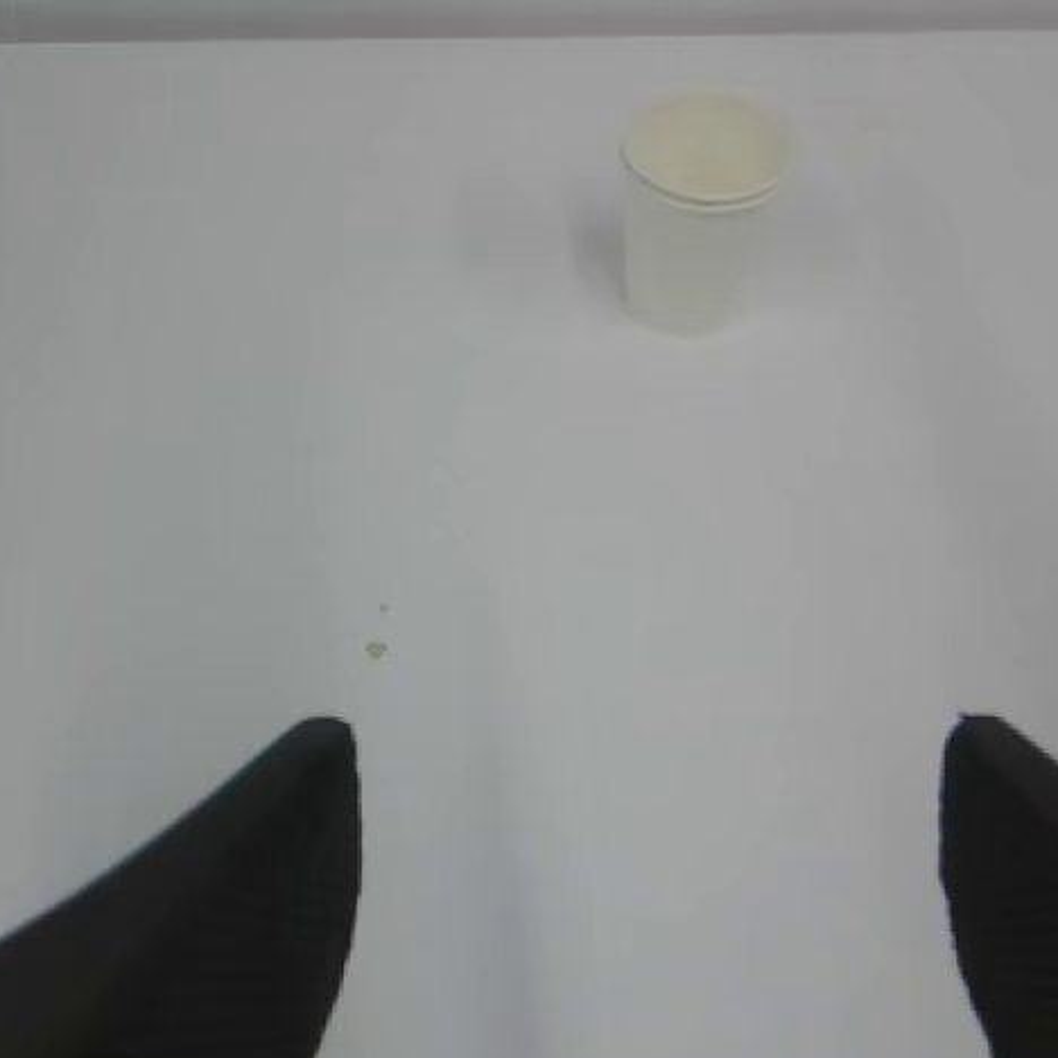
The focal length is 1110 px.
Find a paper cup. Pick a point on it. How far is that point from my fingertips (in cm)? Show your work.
Where the fingertips would meet: pixel (654, 798), depth ≈ 12.0 cm
Paper cup: pixel (706, 157), depth ≈ 46.7 cm
Forward = object depth - fingertip depth = 46.7 - 12.0 = 34.7 cm
Right of the fingertips ≈ 2.8 cm
Down from the fingertips ≈ -17.8 cm
Distance = √(forward² + right² + down²) = √(34.7² + 2.8² + (-17.8)²) = 39.1 cm
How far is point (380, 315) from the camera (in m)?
0.504
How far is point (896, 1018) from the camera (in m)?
0.343
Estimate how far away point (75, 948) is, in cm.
7.6
